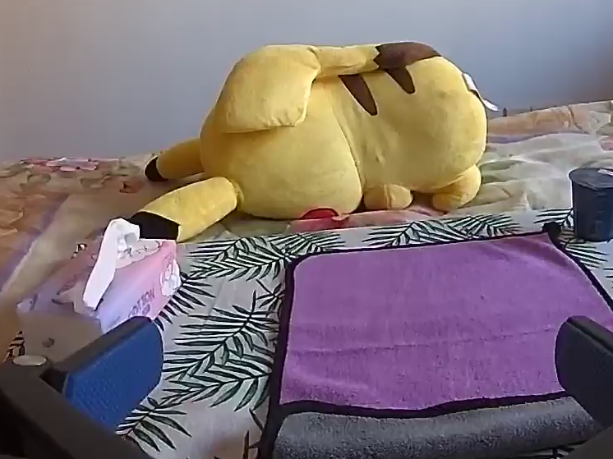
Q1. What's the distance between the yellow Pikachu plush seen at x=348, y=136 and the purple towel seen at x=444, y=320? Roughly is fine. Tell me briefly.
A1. It comes to 35 cm.

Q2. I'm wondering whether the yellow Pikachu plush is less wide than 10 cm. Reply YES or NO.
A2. NO.

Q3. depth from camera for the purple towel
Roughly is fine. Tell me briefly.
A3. It's about 49 cm away.

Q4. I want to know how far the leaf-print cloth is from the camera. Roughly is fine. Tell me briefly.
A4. Maybe 50 cm.

